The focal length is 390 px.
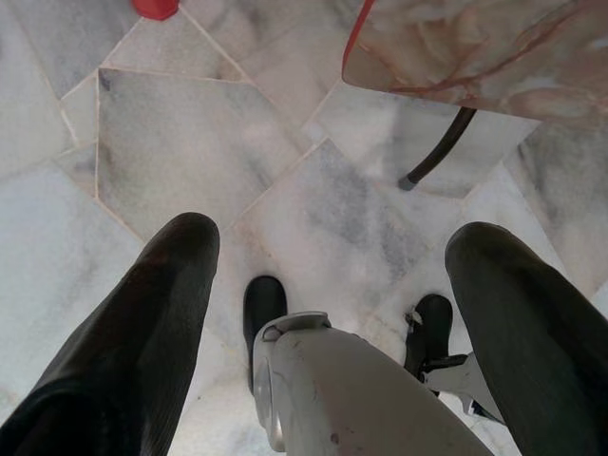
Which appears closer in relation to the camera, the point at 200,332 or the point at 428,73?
the point at 200,332

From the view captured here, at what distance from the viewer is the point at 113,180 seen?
605mm

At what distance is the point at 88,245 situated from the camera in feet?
1.951

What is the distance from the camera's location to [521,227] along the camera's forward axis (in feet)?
2.327

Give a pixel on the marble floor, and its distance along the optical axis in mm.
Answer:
[181,142], 623 mm

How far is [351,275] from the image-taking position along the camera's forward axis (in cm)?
65.5

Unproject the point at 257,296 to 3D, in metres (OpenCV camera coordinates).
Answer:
(-0.076, 0.112, 0.609)

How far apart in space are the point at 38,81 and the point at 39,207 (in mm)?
197

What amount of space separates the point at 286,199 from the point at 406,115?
264 mm

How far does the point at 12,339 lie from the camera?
575mm

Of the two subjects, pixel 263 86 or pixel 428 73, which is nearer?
pixel 428 73

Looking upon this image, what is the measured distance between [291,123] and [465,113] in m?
0.275

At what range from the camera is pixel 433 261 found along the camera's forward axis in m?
0.678

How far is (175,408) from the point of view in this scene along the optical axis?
7.1 cm

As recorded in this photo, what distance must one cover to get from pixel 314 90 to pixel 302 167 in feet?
0.445

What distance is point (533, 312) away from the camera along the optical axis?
0.071 meters

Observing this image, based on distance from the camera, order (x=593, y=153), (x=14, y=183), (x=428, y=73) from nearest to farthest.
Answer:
(x=428, y=73) → (x=14, y=183) → (x=593, y=153)

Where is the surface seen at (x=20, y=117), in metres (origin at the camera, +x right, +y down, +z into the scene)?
(-0.439, -0.167, 0.589)
